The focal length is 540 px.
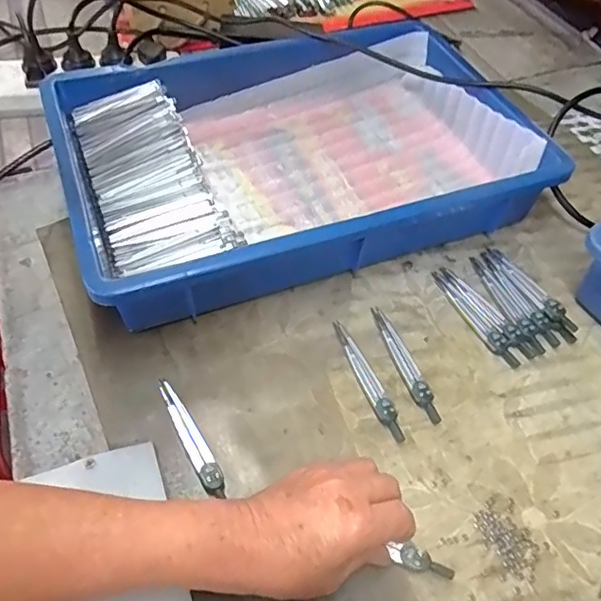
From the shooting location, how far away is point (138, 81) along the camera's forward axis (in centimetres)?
53.9

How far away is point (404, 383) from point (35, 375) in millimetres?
284

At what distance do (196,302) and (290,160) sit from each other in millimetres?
214

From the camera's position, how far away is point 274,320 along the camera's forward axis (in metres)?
0.459

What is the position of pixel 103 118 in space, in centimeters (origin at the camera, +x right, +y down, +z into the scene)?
(-18.3, -16.9, 50.7)

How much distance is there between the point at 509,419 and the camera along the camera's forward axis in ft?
1.372

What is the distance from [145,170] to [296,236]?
155 mm

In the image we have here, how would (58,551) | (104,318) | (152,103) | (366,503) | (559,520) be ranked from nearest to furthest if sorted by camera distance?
(58,551) → (366,503) → (559,520) → (104,318) → (152,103)

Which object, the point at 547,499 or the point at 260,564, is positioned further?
the point at 547,499

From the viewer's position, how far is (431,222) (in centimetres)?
46.8

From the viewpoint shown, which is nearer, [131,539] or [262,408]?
[131,539]

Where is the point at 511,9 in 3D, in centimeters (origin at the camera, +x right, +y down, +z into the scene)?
(30.3, -41.7, 78.1)

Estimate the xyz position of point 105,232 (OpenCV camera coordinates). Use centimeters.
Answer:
(-16.5, -5.7, 46.0)

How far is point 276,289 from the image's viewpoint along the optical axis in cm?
46.5

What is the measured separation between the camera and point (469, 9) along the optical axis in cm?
78.4

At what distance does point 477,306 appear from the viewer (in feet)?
1.571

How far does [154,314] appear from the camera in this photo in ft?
1.371

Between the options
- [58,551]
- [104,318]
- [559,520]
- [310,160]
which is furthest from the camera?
[310,160]

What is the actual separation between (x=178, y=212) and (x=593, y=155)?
0.459 m

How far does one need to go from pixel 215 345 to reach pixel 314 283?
0.346 ft

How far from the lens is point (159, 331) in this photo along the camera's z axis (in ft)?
1.454

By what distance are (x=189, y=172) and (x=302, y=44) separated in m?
0.220

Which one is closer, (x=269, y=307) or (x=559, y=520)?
(x=559, y=520)
